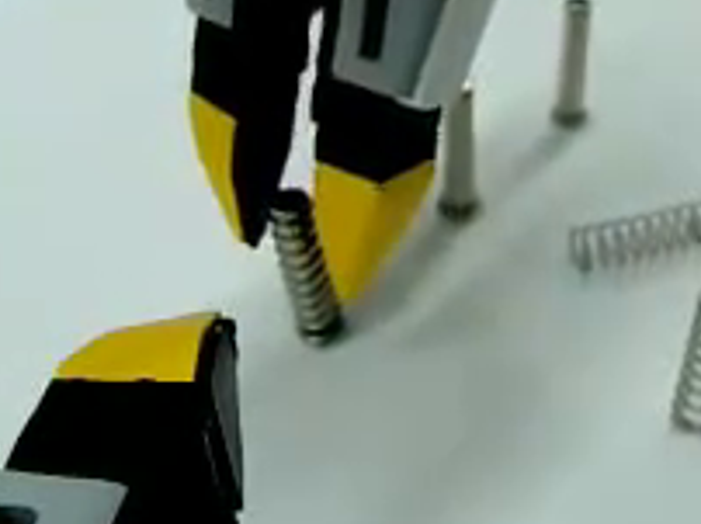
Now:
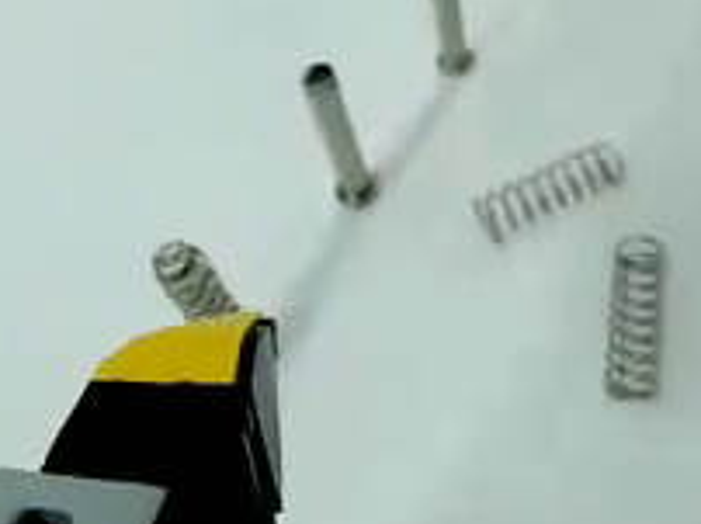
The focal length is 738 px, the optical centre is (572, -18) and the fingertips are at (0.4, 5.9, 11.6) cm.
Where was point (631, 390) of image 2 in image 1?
[696, 426]
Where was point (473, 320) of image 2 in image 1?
[553, 342]
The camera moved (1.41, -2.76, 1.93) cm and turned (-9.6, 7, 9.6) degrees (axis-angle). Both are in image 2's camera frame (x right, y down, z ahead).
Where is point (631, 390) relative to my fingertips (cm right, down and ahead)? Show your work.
Match in image 1: (696, 426)
Lens distortion: large, but it has little effect on this depth
With the camera's turn undone = (696, 426) rotated by (9.6, -7, -9.6) degrees = (655, 250)
Parallax in y = 250 − 390 = -140 px
Pixels from centre = 250 − (-18) = 268 px
Depth = (focal length × move down − pixels from centre × move ahead) ÷ parallax = (738 × (-2.76) − 268 × 1.93) ÷ (-140) = (-2036.88 − 517.24) ÷ (-140) = -2554.12 ÷ (-140) = 18.2 cm
Right of the camera ≈ 1.6 cm
Down from the camera ≈ 11.3 cm
Offset = (right, down, depth) − fingertips = (1.6, 11.3, 18.2) − (0.4, 5.9, 11.6) = (1.2, 5.4, 6.6) cm
Between the fingers? no
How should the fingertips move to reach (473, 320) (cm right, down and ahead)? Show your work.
Match in image 1: (553, 342)
Lens distortion: large, but it has little effect on this depth
With the camera's turn undone = (553, 342) rotated by (9.6, -7, -9.6) degrees = (514, 207)
Parallax in y = 207 − 320 = -113 px
Pixels from centre = 207 − (-18) = 225 px
Depth = (focal length × move down − pixels from centre × move ahead) ÷ parallax = (738 × (-2.76) − 225 × 1.93) ÷ (-113) = (-2036.88 − 434.25) ÷ (-113) = -2471.13 ÷ (-113) = 21.9 cm
Right of the camera ≈ -3.2 cm
Down from the camera ≈ 10.9 cm
Offset = (right, down, depth) − fingertips = (-3.2, 10.9, 21.9) − (0.4, 5.9, 11.6) = (-3.6, 5.0, 10.3) cm
Between the fingers? no
